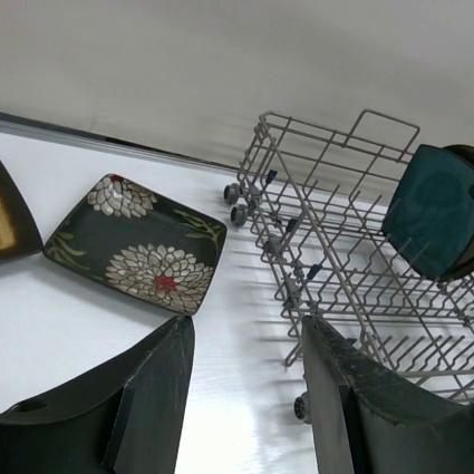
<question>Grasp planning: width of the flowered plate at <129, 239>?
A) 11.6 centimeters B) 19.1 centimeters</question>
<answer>B</answer>
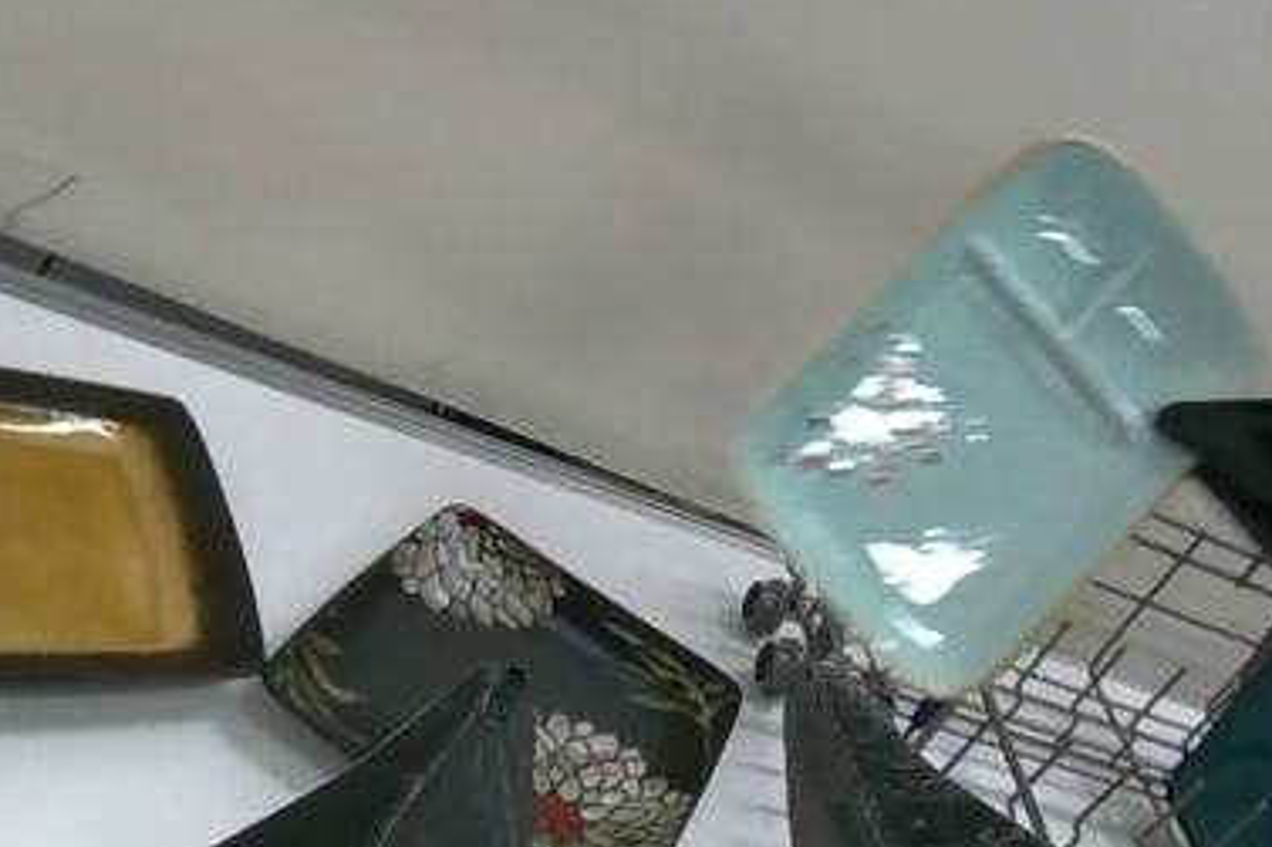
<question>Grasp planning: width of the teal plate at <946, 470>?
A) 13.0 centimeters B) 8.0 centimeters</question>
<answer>A</answer>
